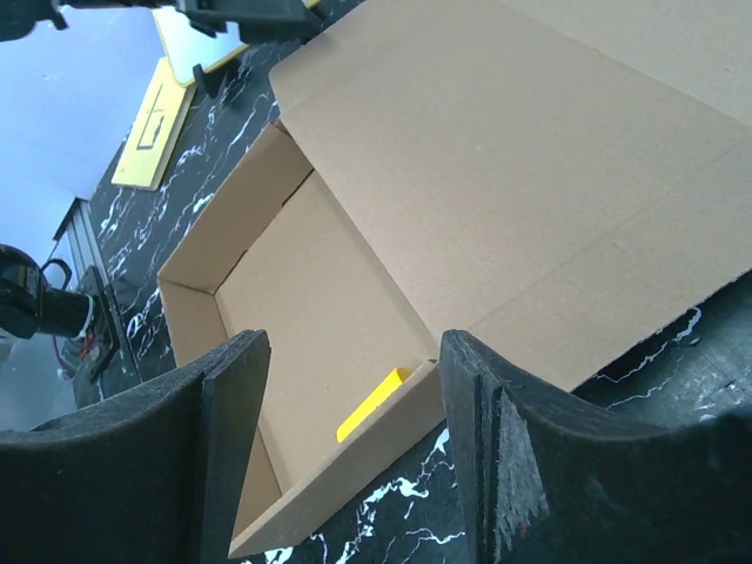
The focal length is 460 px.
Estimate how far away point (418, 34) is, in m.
0.345
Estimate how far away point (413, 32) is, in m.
0.350
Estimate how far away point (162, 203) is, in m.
0.609
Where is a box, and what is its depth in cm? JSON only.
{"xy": [515, 188], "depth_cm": 25.0}
